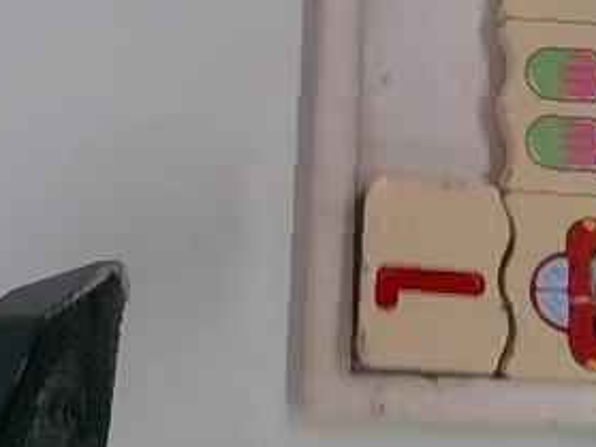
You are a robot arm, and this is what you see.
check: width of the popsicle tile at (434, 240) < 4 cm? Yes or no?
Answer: Yes.
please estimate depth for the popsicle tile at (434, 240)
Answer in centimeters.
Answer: I'd say 16.1 cm.
